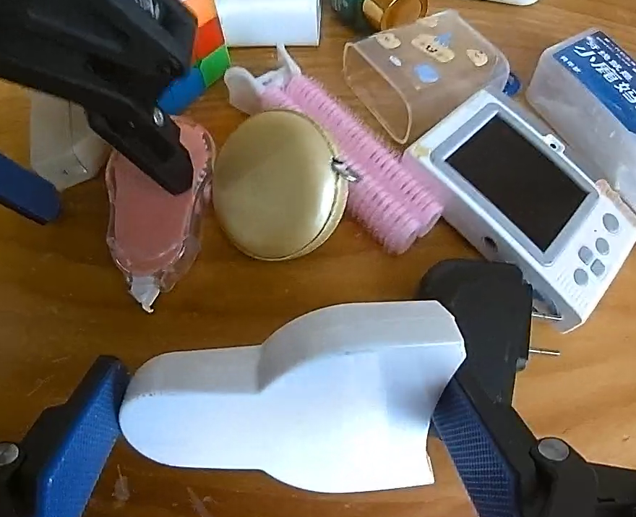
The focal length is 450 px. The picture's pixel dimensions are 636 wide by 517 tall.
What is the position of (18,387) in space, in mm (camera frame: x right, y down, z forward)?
(-108, 49, 132)

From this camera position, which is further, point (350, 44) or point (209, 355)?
point (350, 44)

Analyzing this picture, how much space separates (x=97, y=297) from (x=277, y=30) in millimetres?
136

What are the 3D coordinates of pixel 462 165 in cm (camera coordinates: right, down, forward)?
(4.7, -2.9, 13.8)

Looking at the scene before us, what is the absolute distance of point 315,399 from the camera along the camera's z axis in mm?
97

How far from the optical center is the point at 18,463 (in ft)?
0.210

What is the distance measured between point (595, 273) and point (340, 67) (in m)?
0.136

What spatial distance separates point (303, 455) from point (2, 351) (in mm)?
121

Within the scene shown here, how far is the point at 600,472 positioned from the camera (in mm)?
69

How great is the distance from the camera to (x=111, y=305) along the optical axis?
146 mm

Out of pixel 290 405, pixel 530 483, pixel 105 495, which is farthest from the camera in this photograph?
pixel 105 495

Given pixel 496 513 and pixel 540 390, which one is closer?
pixel 496 513

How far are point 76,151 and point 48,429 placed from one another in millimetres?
116

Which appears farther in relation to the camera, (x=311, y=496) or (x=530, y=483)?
(x=311, y=496)

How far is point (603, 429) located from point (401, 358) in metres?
0.100

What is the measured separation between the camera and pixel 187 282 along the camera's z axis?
0.489ft

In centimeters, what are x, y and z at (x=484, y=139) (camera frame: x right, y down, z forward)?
(5.8, -4.0, 14.2)

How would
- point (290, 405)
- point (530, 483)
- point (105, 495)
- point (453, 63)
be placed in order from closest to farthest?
1. point (530, 483)
2. point (290, 405)
3. point (105, 495)
4. point (453, 63)

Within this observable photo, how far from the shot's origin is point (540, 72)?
161mm

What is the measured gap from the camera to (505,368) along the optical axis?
0.380ft

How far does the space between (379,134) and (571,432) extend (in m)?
0.133

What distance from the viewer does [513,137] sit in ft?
0.468

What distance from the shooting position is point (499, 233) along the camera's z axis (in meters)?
0.129
